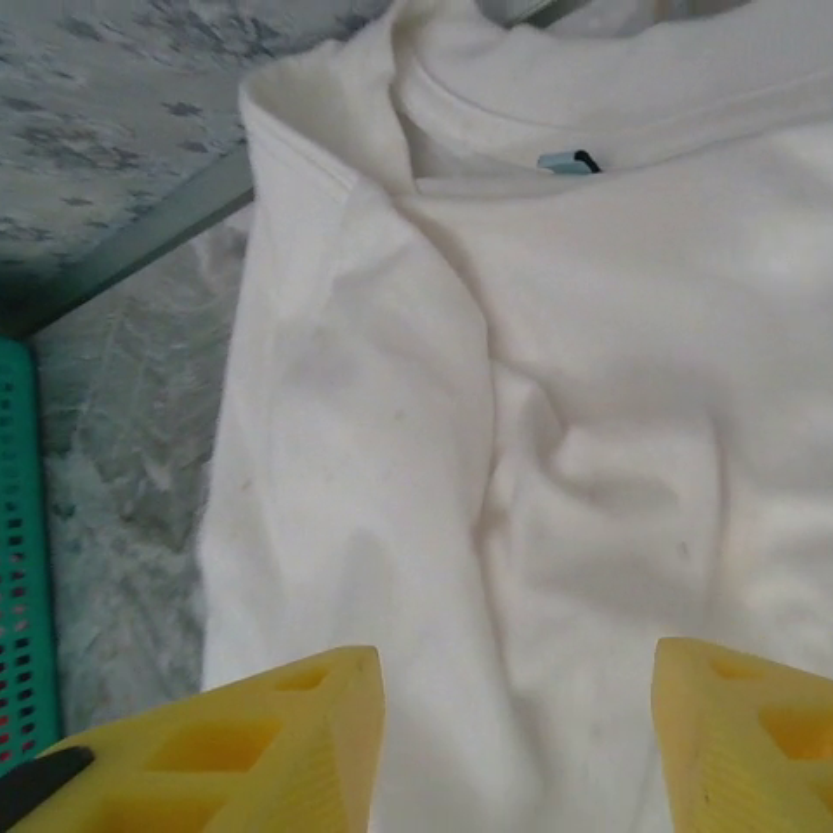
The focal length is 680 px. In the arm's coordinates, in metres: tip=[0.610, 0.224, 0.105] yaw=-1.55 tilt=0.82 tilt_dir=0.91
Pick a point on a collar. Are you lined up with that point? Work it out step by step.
Collar: at (648, 131)
Where the gripper would land, going straight down: (733, 580)
Gap right in the image ≈ -0.014 m
Gap up in the image ≈ 0.105 m
Image right, in the arm's axes = (cos(yaw), sin(yaw)) = (cos(-1.55), sin(-1.55)) = (0.021, -1.000)
Image up, in the arm's axes = (-sin(yaw), cos(yaw)) = (1.000, 0.021)
Move = gap right * image right + gap up * image up = -0.014 * (0.021, -1.000) + 0.105 * (1.000, 0.021) = (0.105, 0.016) m
Goal = tip + move = (0.610, 0.224) + (0.105, 0.016) = (0.715, 0.240) m
Distance to move = sqrt(0.105^2 + 0.016^2) = 0.106 m
Lined up (within 0.02 m)? 0.106 >= 0.02, so no
